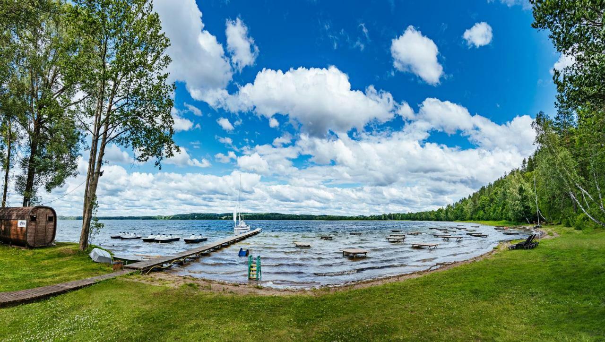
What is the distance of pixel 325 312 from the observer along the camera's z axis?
11984mm

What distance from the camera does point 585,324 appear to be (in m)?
9.05

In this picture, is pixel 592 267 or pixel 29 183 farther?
pixel 29 183

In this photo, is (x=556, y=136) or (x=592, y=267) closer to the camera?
(x=592, y=267)

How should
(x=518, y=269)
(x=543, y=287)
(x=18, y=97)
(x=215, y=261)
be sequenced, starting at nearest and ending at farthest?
(x=543, y=287) → (x=518, y=269) → (x=18, y=97) → (x=215, y=261)

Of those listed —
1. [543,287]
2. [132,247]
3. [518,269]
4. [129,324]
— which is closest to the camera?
[129,324]

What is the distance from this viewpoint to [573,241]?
97.9 feet

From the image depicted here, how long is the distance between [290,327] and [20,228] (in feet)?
86.5

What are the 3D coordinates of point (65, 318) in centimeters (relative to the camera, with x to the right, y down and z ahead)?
(-876, 546, 988)

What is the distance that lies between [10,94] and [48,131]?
4001 mm

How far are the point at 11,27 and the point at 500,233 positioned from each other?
89.2m

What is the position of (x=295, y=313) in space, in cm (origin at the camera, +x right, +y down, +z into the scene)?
(-32, 628, 1176)

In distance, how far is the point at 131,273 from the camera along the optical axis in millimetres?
18781

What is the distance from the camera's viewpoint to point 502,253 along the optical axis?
2748cm

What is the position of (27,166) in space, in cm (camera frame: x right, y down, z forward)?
(-2639, -43, 2564)

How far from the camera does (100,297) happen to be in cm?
1252

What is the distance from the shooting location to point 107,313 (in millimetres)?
10547

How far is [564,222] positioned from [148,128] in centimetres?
7732

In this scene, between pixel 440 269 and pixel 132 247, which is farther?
pixel 132 247

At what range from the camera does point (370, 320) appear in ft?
34.8

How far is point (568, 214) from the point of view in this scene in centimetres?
5297

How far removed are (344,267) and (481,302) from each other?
17.6 meters

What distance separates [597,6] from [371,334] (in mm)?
13939
